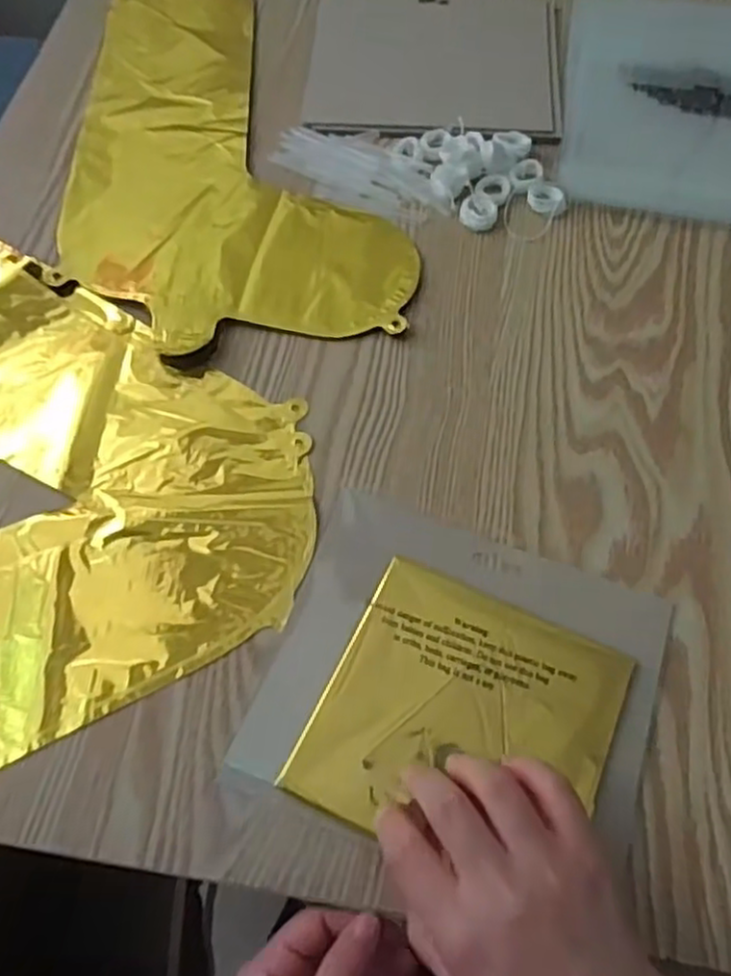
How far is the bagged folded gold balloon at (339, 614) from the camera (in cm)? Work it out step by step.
Edge pixels: (275, 654), (640, 783)
Real span: about 19.9 cm
Span in the image = sqrt((640 - 275)^2 + (783 - 654)^2) = 387 px
Focal length: about 710 px
Depth = focal length * real span / span in the image = 710 * 19.9 / 387 = 36.5 cm
